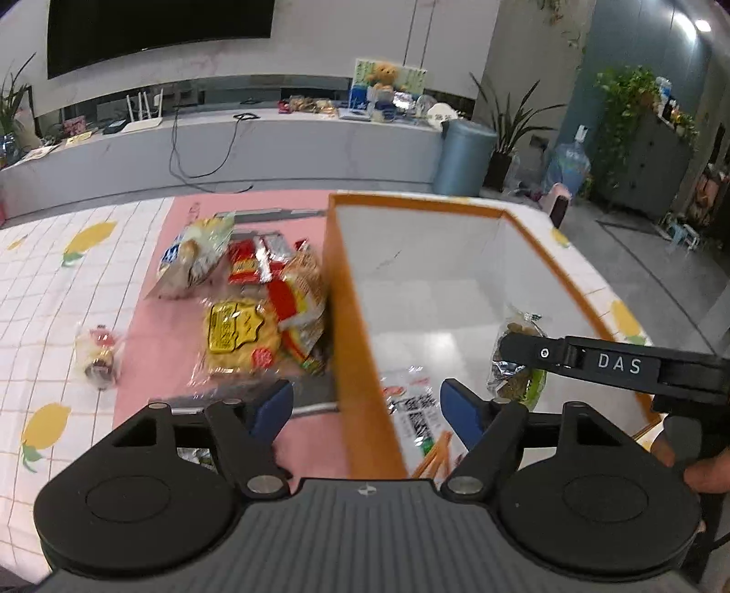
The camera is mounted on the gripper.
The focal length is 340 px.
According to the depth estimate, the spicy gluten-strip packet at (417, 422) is 27.8 cm from the camera.
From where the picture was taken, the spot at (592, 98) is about 165.4 cm away.
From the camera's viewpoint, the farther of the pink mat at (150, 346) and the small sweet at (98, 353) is the pink mat.
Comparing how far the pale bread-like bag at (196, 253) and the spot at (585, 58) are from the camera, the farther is the spot at (585, 58).
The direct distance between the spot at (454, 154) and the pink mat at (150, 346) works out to 149.3 cm.
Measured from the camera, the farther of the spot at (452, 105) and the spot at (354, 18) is the spot at (452, 105).
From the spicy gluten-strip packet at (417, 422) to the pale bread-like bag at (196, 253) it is 25.3 cm.
